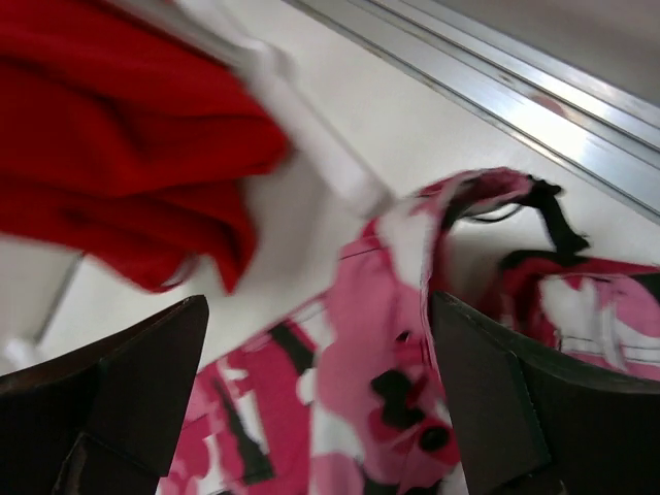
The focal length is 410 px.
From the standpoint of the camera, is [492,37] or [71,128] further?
[492,37]

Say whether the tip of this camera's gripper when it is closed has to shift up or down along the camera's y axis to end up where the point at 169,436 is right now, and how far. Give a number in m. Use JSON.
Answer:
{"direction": "down", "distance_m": 0.034}

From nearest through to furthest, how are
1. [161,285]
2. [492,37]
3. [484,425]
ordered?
1. [484,425]
2. [492,37]
3. [161,285]

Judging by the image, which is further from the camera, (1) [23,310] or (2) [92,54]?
(1) [23,310]

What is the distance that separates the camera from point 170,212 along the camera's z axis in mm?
277

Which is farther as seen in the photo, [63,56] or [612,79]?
[612,79]

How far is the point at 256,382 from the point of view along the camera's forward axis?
1.197ft

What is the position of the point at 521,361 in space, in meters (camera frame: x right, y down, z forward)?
(0.039, 0.023, 0.083)

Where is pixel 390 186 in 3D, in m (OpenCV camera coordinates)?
(0.045, -0.050, 0.315)

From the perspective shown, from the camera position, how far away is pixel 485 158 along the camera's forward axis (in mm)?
279

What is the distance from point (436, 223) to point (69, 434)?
0.437ft

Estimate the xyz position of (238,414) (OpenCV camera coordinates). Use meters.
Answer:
(-0.085, 0.149, 0.370)

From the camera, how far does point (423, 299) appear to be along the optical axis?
160 millimetres

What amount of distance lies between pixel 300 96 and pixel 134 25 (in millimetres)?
138

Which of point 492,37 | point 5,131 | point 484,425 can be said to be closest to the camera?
point 484,425

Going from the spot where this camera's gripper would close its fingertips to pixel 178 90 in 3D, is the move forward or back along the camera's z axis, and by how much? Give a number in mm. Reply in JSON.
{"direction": "forward", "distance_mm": 82}

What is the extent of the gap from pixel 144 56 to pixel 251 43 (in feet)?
0.488

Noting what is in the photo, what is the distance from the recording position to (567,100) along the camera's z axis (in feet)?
0.843

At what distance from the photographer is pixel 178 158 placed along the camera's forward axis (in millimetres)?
241

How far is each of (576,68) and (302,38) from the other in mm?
236

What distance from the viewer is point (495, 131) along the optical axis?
0.276 metres

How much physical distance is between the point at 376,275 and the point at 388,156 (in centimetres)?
16.7

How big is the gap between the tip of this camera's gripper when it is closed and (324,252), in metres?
0.197

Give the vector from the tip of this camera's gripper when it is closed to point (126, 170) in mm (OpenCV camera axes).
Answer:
(-108, -63, 74)

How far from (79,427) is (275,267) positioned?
0.979ft

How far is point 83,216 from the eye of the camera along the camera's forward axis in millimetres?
235

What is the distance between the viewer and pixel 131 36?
0.247m
